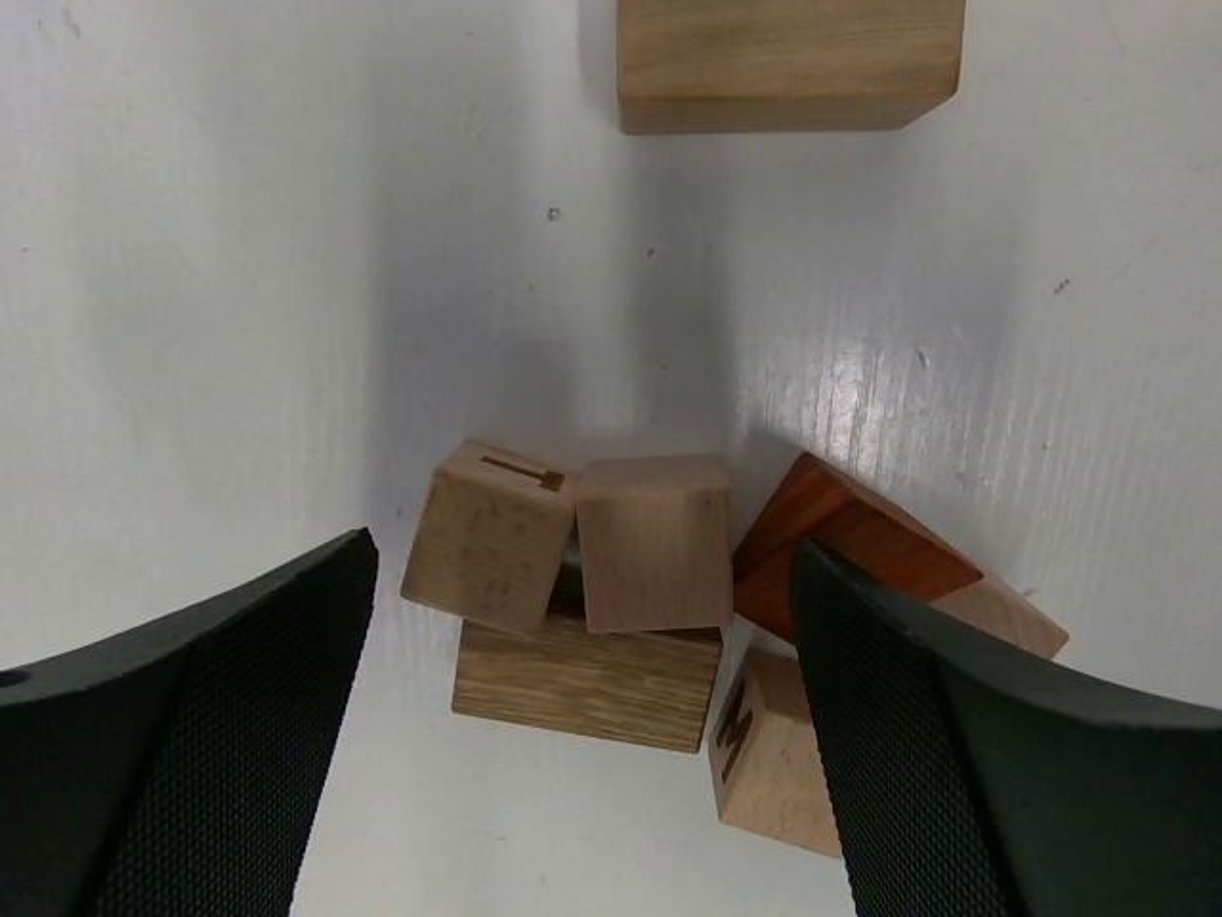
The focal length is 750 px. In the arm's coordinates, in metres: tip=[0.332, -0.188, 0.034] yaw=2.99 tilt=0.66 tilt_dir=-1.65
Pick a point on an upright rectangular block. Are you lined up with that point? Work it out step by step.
Upright rectangular block: at (787, 63)
Spot straight below the gripper: (578, 552)
Error right in the picture ≈ 0.036 m
Error up in the picture ≈ 0.088 m
Picture right, in the arm's axes = (cos(yaw), sin(yaw)) = (cos(2.99), sin(2.99)) = (-0.989, 0.151)
Picture up, in the arm's axes = (-sin(yaw), cos(yaw)) = (-0.151, -0.989)
Move = error right * picture right + error up * picture up = 0.036 * (-0.989, 0.151) + 0.088 * (-0.151, -0.989) = (-0.049, -0.082) m
New position = tip + move = (0.332, -0.188) + (-0.049, -0.082) = (0.283, -0.270) m
Length of the move = sqrt((-0.049)^2 + (-0.082)^2) = 0.096 m
Lined up (within 0.02 m)? 0.096 >= 0.02, so no
